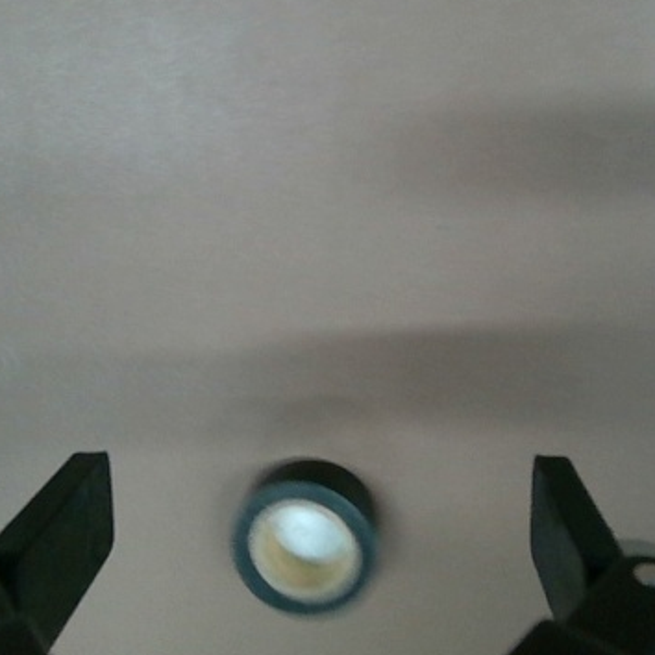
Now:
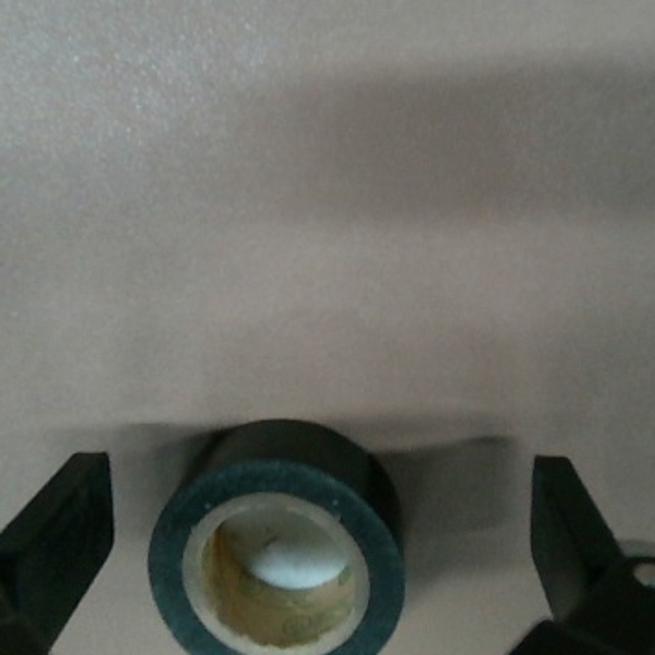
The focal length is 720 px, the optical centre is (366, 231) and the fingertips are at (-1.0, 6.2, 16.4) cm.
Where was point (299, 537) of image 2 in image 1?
[315, 525]
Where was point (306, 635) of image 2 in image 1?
[314, 583]
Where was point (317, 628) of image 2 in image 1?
[323, 577]
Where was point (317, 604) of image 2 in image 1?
[323, 564]
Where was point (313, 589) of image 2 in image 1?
[321, 556]
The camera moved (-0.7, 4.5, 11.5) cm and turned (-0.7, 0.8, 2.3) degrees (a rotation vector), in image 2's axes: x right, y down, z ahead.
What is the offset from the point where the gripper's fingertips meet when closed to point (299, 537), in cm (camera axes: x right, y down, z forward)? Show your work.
Same point in image 1: (315, 525)
Lens distortion: small, but the parallax is too slight for a reliable depth
Estimated depth ~ 15.5 cm
Right of the camera = (x - centre x) * depth / focal length = (299 - 366) * 15.5 / 720 = -1.4 cm
Down from the camera = (y - centre y) * depth / focal length = (537 - 231) * 15.5 / 720 = 6.6 cm
From the fingertips = (right, down, depth) - fingertips = (-1.4, 6.6, 15.5) - (-1.0, 6.2, 16.4) = (-0.4, 0.4, -0.9) cm
Would the fingertips close on that exact spot? yes
